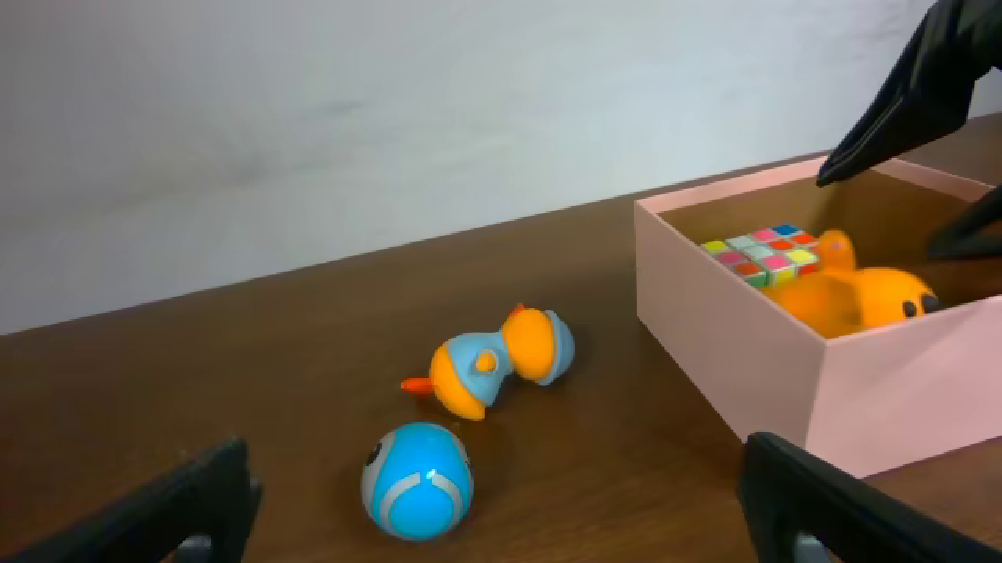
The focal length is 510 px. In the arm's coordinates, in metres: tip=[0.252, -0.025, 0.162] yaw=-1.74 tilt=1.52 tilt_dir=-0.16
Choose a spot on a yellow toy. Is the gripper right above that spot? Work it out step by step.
Yellow toy: at (847, 299)
Where the gripper would land: below the picture
Offset right in the picture ≈ 0.190 m
Offset up in the picture ≈ 0.188 m
Picture right, in the arm's axes = (cos(yaw), sin(yaw)) = (cos(-1.74), sin(-1.74)) = (-0.168, -0.986)
Picture up, in the arm's axes = (-sin(yaw), cos(yaw)) = (0.986, -0.168)
Move = offset right × picture right + offset up × picture up = 0.190 × (-0.168, -0.986) + 0.188 × (0.986, -0.168) = (0.153, -0.219) m
Target = tip + move = (0.252, -0.025) + (0.153, -0.219) = (0.405, -0.244) m
Distance to move = √(0.153² + (-0.219)²) = 0.267 m
Lined up (within 0.02 m)? 0.267 ≥ 0.02, so no
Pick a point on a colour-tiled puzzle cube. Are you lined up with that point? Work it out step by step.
Colour-tiled puzzle cube: at (767, 255)
Where the gripper would land: below the picture
Offset right in the picture ≈ 0.175 m
Offset up in the picture ≈ 0.258 m
Picture right, in the arm's axes = (cos(yaw), sin(yaw)) = (cos(-1.74), sin(-1.74)) = (-0.168, -0.986)
Picture up, in the arm's axes = (-sin(yaw), cos(yaw)) = (0.986, -0.168)
Move = offset right × picture right + offset up × picture up = 0.175 × (-0.168, -0.986) + 0.258 × (0.986, -0.168) = (0.225, -0.216) m
Target = tip + move = (0.252, -0.025) + (0.225, -0.216) = (0.477, -0.241) m
Distance to move = √(0.225² + (-0.216)²) = 0.312 m
Lined up (within 0.02 m)? 0.312 ≥ 0.02, so no
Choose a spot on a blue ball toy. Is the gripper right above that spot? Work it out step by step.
Blue ball toy: at (415, 474)
Where the gripper would land: below the picture
Offset right in the picture ≈ -0.060 m
Offset up in the picture ≈ 0.104 m
Picture right, in the arm's axes = (cos(yaw), sin(yaw)) = (cos(-1.74), sin(-1.74)) = (-0.168, -0.986)
Picture up, in the arm's axes = (-sin(yaw), cos(yaw)) = (0.986, -0.168)
Move = offset right × picture right + offset up × picture up = -0.060 × (-0.168, -0.986) + 0.104 × (0.986, -0.168) = (0.113, 0.042) m
Target = tip + move = (0.252, -0.025) + (0.113, 0.042) = (0.365, 0.017) m
Distance to move = √(0.113² + 0.042²) = 0.121 m
Lined up (within 0.02 m)? 0.121 ≥ 0.02, so no
